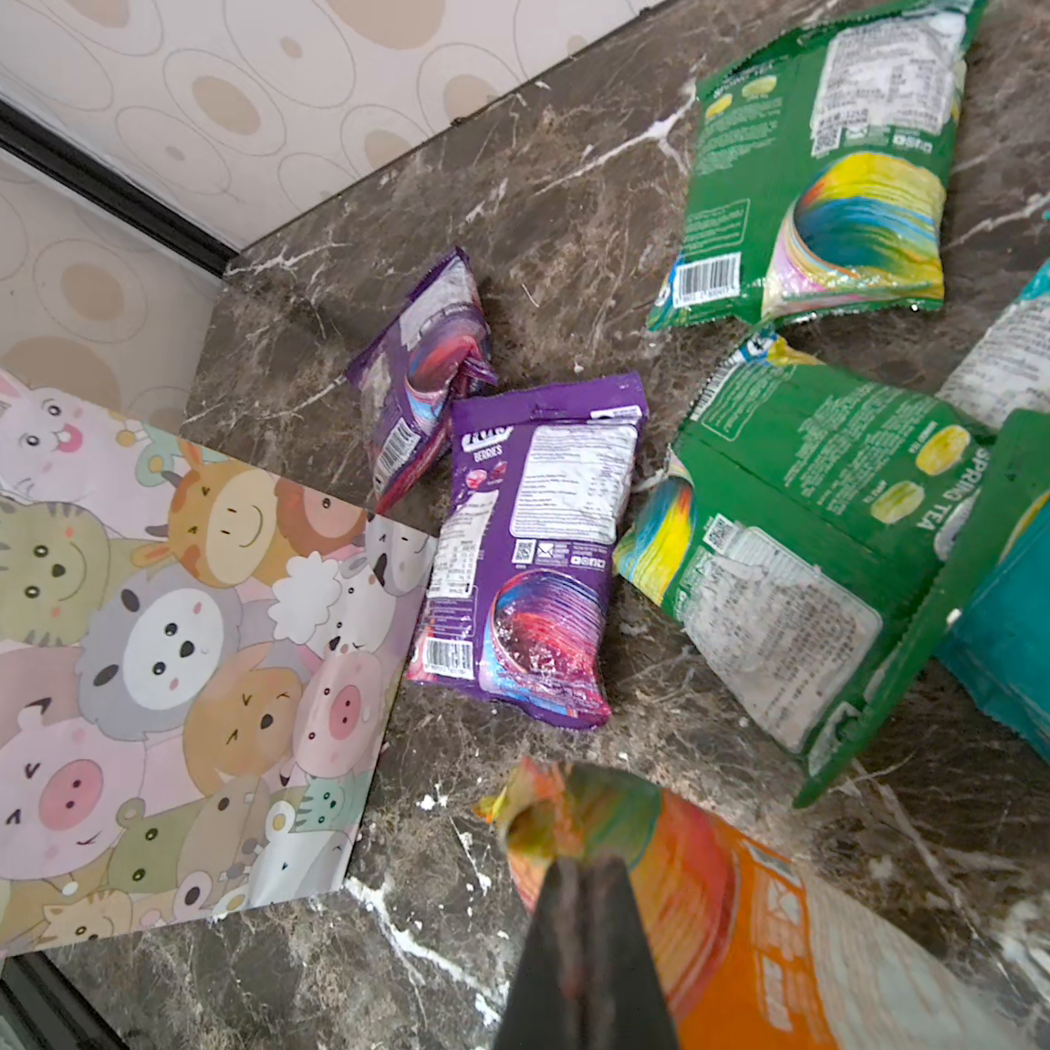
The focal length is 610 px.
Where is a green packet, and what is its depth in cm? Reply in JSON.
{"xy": [839, 507], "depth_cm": 21.0}
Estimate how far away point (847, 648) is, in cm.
20.4
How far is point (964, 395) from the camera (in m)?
0.221
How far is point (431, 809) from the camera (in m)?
0.348
